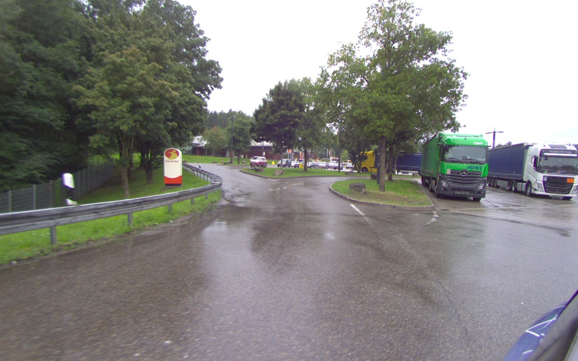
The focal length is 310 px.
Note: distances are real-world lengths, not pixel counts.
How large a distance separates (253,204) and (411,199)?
778cm

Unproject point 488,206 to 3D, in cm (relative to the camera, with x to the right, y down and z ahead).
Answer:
(970, 121, 1511)

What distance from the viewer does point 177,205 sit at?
32.9 ft

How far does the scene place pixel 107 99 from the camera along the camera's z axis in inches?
693

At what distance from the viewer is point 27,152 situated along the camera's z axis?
19670 millimetres

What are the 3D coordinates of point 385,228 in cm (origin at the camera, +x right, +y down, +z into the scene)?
(259, 124, 833)

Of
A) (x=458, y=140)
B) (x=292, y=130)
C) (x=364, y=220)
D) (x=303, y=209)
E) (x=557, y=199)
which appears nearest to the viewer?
(x=364, y=220)

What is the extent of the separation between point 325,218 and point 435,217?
3885 millimetres

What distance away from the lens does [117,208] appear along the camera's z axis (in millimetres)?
6540

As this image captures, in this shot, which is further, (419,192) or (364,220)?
(419,192)

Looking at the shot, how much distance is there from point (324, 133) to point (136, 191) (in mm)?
28081

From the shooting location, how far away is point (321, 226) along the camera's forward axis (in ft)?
27.3

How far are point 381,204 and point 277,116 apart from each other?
889 inches

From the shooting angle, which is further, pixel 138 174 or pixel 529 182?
pixel 138 174

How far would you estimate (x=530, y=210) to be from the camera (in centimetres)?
1363

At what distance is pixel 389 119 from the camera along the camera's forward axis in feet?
60.5

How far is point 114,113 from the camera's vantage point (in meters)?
17.6

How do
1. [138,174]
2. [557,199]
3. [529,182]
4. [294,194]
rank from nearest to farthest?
1. [294,194]
2. [557,199]
3. [529,182]
4. [138,174]

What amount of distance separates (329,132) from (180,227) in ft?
129

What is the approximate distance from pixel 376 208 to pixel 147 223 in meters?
8.45

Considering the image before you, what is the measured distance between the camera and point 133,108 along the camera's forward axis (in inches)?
749

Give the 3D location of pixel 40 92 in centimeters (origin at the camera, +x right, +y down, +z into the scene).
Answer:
(-1671, -568, 2061)

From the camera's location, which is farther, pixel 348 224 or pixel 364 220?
pixel 364 220
